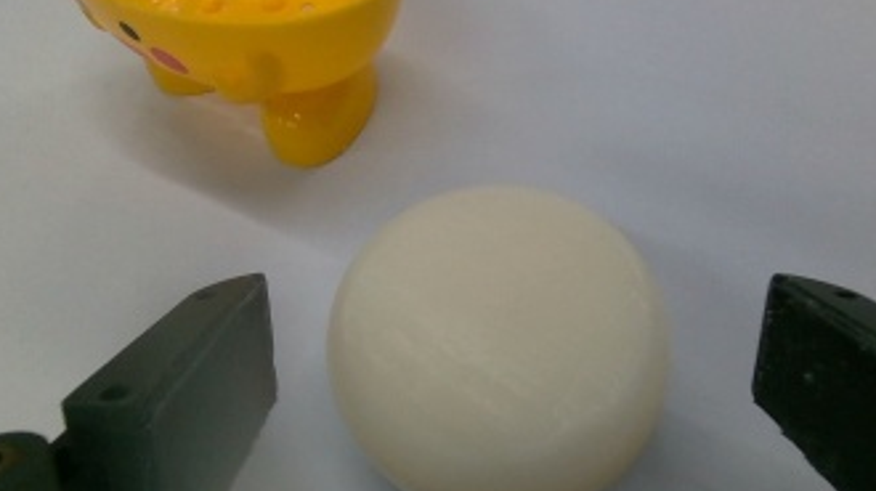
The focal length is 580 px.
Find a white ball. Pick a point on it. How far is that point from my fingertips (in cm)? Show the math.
Where the fingertips would meet: pixel (506, 298), depth: about 11.2 cm
White ball: pixel (497, 338), depth: about 10.3 cm
Forward = object depth - fingertip depth = 10.3 - 11.2 = -0.9 cm
Right of the fingertips: about -0.2 cm
Down from the fingertips: about 0.7 cm
Total distance = sqrt(forward^2 + right^2 + down^2) = sqrt((-0.9)^2 + (-0.2)^2 + 0.7^2) = 1.2 cm
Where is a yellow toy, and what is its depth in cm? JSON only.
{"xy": [256, 22], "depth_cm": 12.9}
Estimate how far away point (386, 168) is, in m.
0.177
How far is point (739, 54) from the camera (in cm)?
18.8
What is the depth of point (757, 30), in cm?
19.3
